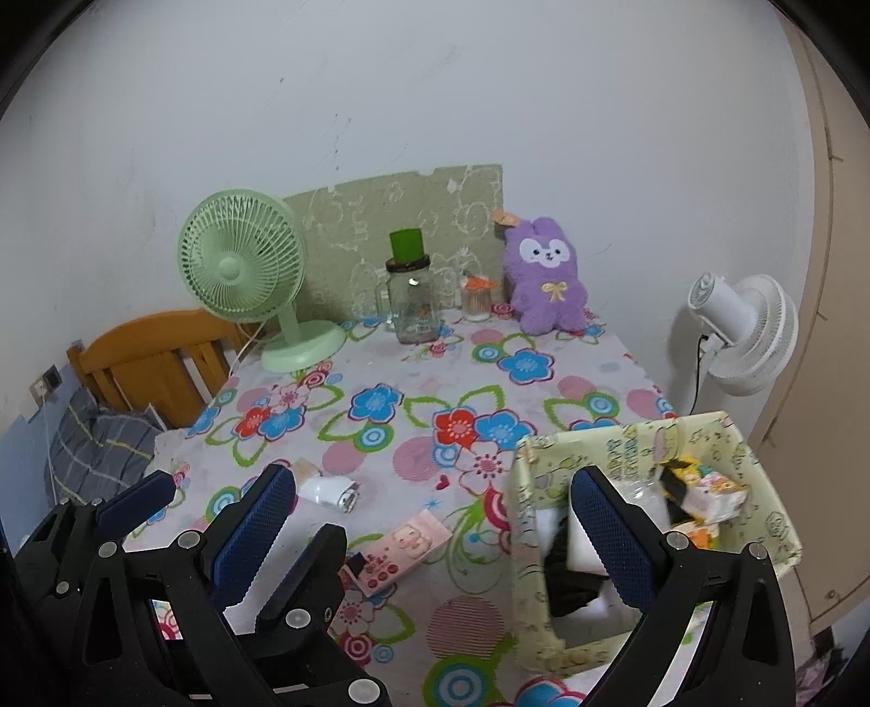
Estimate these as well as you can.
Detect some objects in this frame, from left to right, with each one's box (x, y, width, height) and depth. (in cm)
1. green desk fan: [178, 189, 167, 184]; 38.5 cm
2. pink box: [355, 510, 96, 87]; 24.7 cm
3. glass mason jar: [376, 255, 64, 89]; 52.7 cm
4. purple plush toy: [503, 217, 86, 119]; 51.6 cm

